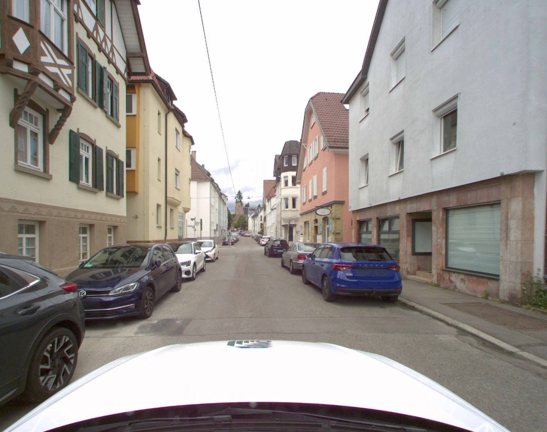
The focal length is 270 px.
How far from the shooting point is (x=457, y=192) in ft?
26.3

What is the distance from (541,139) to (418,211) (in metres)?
3.95

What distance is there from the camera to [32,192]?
260 inches

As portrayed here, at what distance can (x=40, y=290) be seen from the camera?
233 cm

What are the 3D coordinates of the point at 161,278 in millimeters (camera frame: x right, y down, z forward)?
(-2583, 1419, 5873)

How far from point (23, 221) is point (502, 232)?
38.4 ft

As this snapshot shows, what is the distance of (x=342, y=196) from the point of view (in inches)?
717

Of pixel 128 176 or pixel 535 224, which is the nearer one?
pixel 535 224

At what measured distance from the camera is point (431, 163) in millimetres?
8937

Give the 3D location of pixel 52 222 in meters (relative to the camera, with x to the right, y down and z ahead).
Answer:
(-6.49, 0.18, 7.28)

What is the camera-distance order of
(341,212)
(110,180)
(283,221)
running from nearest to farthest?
1. (110,180)
2. (341,212)
3. (283,221)

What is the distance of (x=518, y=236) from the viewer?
631cm

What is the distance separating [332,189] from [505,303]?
12.7 meters

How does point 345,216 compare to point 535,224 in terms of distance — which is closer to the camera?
point 535,224

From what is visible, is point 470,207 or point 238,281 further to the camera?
point 238,281

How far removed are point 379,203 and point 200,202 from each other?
1292 inches

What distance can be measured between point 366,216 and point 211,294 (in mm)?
8890

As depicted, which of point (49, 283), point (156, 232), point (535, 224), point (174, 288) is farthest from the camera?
point (156, 232)

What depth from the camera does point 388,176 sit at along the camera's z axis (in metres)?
11.3

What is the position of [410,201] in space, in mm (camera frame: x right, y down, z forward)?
(4675, -442, 10007)

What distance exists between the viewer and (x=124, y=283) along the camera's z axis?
4.50m

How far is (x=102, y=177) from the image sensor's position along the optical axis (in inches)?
396

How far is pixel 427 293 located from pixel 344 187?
11.4 m
